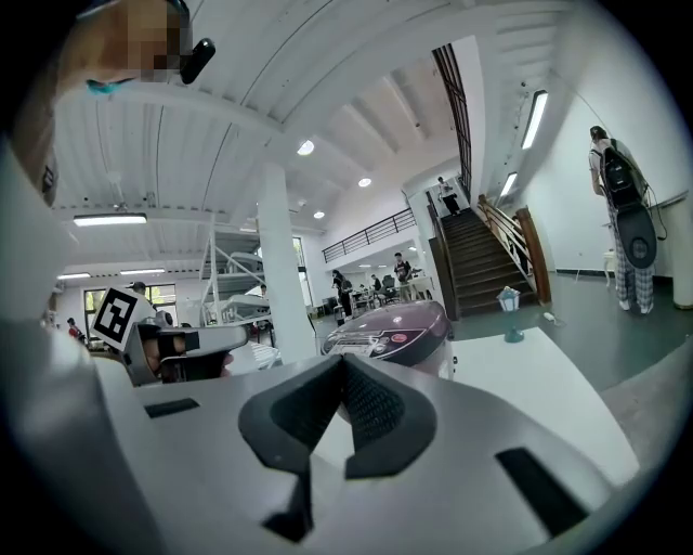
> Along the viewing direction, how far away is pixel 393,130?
The depth is 503.6 centimeters.
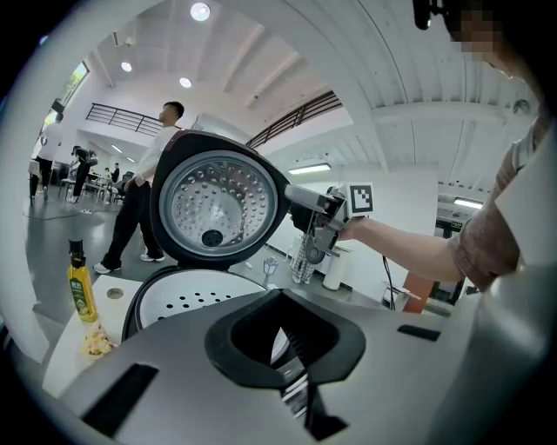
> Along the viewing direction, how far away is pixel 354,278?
The depth is 217.3 centimeters.
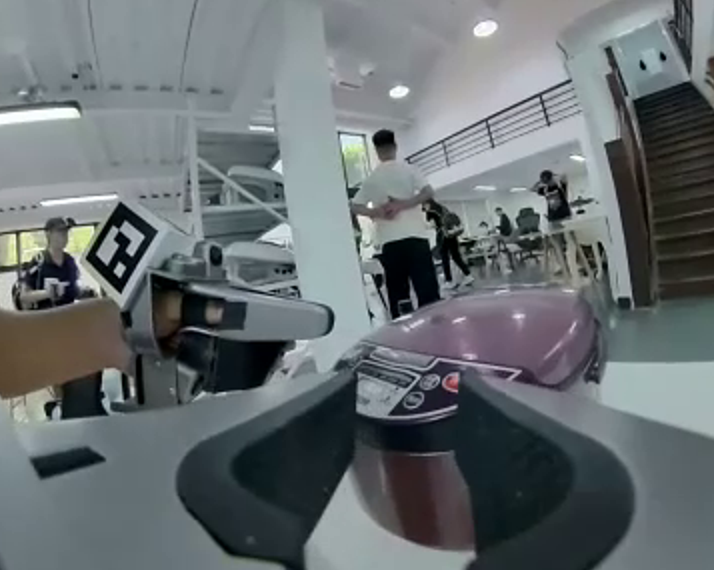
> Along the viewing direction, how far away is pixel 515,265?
The depth is 557.3 centimeters.
